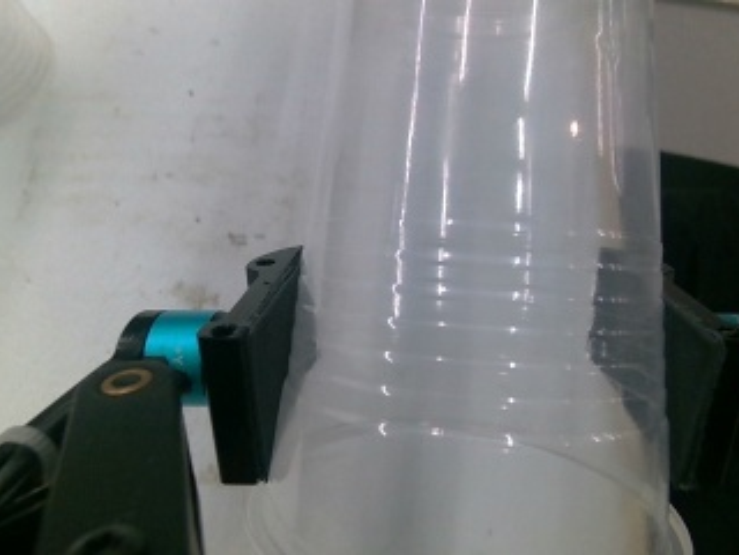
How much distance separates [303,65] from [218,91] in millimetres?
44

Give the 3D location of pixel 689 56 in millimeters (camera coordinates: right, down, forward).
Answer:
(689, -476, 1020)

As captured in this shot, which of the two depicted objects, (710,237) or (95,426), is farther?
(710,237)

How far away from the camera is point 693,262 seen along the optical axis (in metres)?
0.339

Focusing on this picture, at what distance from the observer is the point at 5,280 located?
0.738 feet

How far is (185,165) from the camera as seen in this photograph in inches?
9.44

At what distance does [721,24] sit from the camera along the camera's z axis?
3.435 ft

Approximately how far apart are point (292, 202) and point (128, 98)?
0.329 feet

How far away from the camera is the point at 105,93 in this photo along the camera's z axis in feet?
0.835

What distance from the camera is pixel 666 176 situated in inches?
16.42

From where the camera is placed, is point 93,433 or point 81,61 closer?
point 93,433

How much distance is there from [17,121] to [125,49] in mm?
61

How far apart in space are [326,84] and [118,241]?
12.2 cm

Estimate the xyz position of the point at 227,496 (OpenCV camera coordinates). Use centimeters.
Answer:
(-5.3, 8.2, 19.1)

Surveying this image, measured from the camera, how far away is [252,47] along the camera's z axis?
26.1 centimetres

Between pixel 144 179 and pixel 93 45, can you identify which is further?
pixel 93 45

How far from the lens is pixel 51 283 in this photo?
22.3 centimetres
